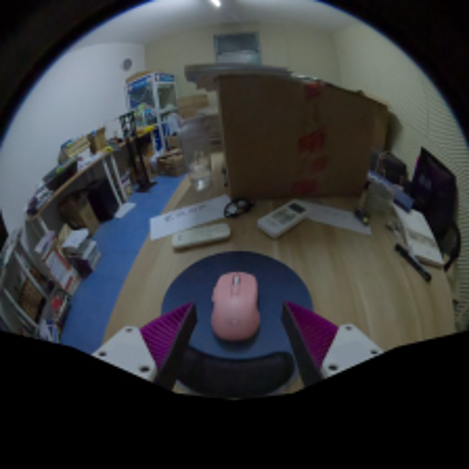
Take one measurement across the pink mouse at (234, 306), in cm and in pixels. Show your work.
Physical span ≈ 5.3 cm
Endpoints: (214, 306), (256, 306)
Apparent span = 256 - 214 = 42 px
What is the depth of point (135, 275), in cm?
31.5
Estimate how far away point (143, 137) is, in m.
2.36
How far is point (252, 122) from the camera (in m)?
0.33
